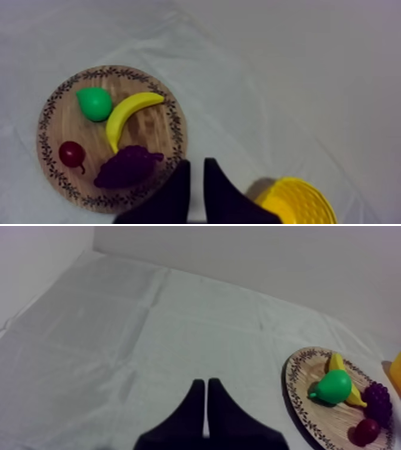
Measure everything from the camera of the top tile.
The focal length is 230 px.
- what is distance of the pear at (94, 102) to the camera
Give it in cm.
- Somewhere near 38.2 cm.
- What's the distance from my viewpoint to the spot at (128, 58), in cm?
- That's 50.1 cm.
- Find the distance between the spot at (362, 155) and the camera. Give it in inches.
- The camera is 18.6 in from the spot at (362, 155).
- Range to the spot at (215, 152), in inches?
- About 18.2 in.
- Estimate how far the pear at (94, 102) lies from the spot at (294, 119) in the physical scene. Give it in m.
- ~0.459 m
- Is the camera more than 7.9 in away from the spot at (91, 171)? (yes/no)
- yes
